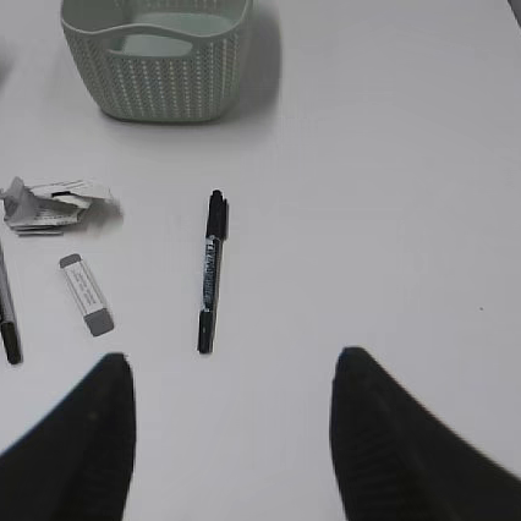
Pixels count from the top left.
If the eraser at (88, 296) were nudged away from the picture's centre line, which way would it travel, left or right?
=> left
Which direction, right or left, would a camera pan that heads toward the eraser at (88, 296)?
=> left
